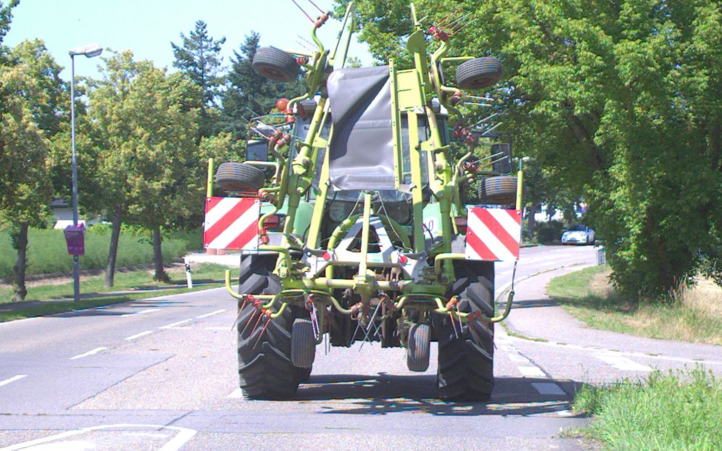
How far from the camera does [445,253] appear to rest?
16500 millimetres

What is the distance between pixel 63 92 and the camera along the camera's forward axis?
6693 cm

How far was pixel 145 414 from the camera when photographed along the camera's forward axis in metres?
17.1

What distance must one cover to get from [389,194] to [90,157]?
48.2 m

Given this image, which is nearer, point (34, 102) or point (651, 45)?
point (651, 45)

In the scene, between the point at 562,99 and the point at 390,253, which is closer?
the point at 390,253

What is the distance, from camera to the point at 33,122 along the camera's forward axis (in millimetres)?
56102

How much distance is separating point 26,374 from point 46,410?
4.63 m

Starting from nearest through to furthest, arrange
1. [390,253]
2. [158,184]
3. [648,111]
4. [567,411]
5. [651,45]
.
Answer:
[390,253] < [567,411] < [651,45] < [648,111] < [158,184]

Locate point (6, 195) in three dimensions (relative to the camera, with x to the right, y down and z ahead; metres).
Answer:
(-10.25, -0.85, 59.50)

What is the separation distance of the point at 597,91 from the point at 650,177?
2.76 meters

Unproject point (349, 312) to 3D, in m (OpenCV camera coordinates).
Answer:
(-0.09, 0.69, 16.35)

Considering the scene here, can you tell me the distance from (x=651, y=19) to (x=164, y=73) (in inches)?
1500

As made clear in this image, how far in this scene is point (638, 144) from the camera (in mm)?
43859

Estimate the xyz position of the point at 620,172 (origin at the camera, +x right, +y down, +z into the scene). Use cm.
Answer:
(626, -127, 4916)

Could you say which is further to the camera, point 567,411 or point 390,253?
point 567,411

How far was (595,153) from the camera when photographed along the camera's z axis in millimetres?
49229

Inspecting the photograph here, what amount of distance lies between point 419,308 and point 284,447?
2.35m

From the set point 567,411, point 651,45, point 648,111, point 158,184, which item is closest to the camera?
point 567,411

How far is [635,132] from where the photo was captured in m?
43.5

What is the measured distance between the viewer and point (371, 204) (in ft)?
60.1

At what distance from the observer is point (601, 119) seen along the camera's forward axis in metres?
49.0

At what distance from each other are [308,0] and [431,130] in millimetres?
1457
